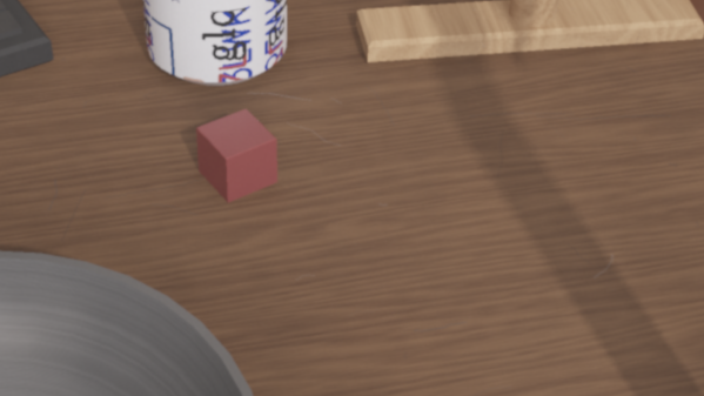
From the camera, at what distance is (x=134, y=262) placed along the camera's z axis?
452 millimetres

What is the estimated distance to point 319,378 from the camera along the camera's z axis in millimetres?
414

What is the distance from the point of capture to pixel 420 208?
48.1cm

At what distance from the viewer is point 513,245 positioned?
1.534ft

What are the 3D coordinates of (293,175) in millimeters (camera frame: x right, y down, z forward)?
(-24, -9, 493)

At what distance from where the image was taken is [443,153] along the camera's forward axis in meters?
0.51

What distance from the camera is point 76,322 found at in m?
0.39

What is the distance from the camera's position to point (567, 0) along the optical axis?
0.58m

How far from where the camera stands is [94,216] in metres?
0.47

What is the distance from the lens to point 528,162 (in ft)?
1.66
